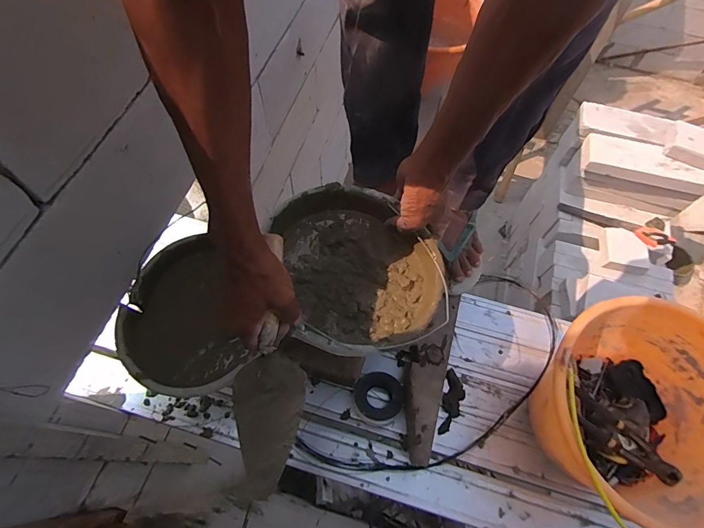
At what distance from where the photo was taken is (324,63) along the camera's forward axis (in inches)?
49.10

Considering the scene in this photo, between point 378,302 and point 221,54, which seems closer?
point 221,54

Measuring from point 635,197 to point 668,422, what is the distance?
1889 millimetres

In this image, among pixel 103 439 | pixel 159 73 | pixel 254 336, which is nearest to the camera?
pixel 159 73

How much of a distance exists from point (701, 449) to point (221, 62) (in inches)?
32.39

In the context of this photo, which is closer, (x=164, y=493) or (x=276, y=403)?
(x=276, y=403)

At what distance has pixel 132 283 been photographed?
1.977ft

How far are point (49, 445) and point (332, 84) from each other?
127.8 cm

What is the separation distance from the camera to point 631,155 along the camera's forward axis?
1949 mm

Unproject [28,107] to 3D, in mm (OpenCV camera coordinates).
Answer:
(-326, -158, 398)

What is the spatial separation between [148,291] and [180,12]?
45.3 centimetres

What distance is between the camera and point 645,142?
2.011 m

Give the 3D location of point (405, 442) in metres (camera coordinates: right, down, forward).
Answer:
(0.092, 0.310, 0.684)

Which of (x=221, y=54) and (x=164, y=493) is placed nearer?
(x=221, y=54)

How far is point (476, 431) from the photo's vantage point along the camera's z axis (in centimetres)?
68.9

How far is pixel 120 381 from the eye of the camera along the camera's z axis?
0.710 meters

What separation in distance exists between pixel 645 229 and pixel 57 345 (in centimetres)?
247.3

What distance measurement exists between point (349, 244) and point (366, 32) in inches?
10.95

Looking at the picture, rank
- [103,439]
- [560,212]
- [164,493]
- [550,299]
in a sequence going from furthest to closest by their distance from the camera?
[560,212], [550,299], [164,493], [103,439]

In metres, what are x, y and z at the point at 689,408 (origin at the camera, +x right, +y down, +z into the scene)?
(0.533, 0.228, 0.623)

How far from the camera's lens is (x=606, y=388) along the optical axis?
709 millimetres

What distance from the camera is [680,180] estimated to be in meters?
2.050

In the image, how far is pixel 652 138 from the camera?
2.044 meters
